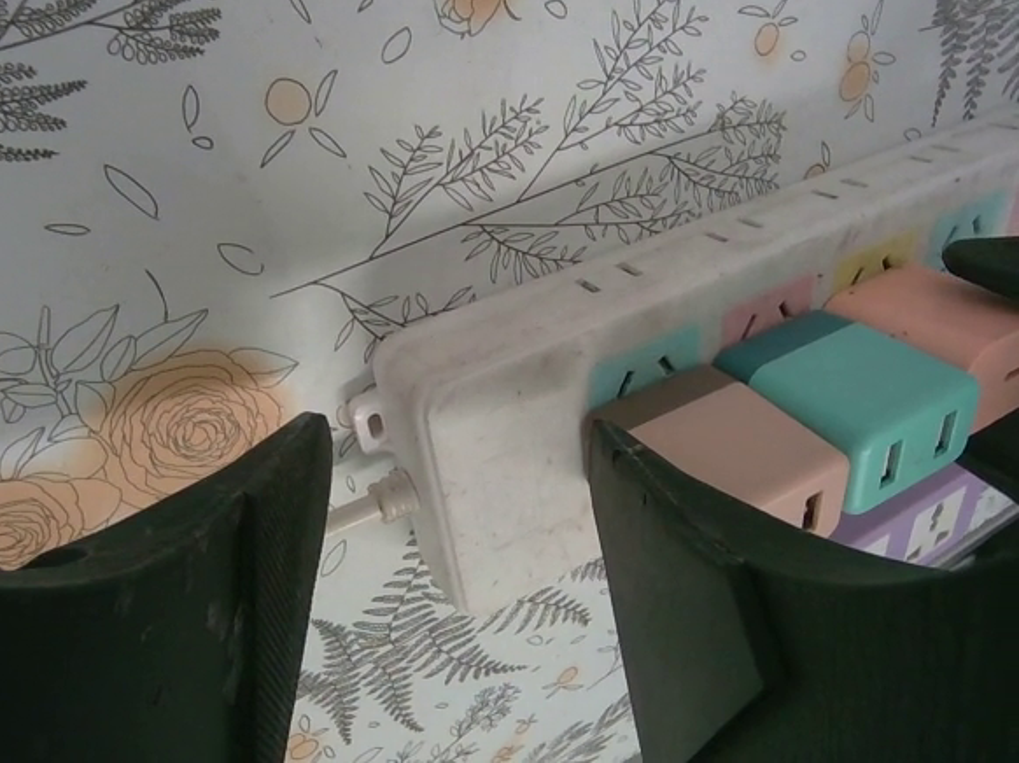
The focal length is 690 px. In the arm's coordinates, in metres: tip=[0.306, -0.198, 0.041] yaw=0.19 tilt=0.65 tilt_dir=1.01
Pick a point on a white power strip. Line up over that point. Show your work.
White power strip: pixel (487, 387)
Going straight down, the gripper lands at: (454, 426)
Offset right in the image: about 0.009 m
Offset up in the image: about 0.008 m
Image right, in the arm's axes = (cos(yaw), sin(yaw)) = (cos(0.19), sin(0.19)) = (0.982, 0.189)
Image up, in the arm's axes = (-sin(yaw), cos(yaw)) = (-0.189, 0.982)
Move = offset right * image right + offset up * image up = 0.009 * (0.982, 0.189) + 0.008 * (-0.189, 0.982) = (0.007, 0.010) m
Target = tip + move = (0.306, -0.198) + (0.007, 0.010) = (0.313, -0.188) m
Distance to move = sqrt(0.007^2 + 0.010^2) = 0.012 m
Lined up already (within 0.02 m)? 0.012 < 0.02, so yes
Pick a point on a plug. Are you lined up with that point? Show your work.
Plug: pixel (897, 408)
Going straight down, the gripper lands at: (454, 426)
Offset right in the image: about 0.088 m
Offset up in the image: about 0.002 m
Image right, in the arm's axes = (cos(yaw), sin(yaw)) = (cos(0.19), sin(0.19)) = (0.982, 0.189)
Image up, in the arm's axes = (-sin(yaw), cos(yaw)) = (-0.189, 0.982)
Move = offset right * image right + offset up * image up = 0.088 * (0.982, 0.189) + 0.002 * (-0.189, 0.982) = (0.086, 0.019) m
Target = tip + move = (0.306, -0.198) + (0.086, 0.019) = (0.392, -0.179) m
Distance to move = sqrt(0.086^2 + 0.019^2) = 0.088 m
Lined up (within 0.02 m)? 0.088 >= 0.02, so no
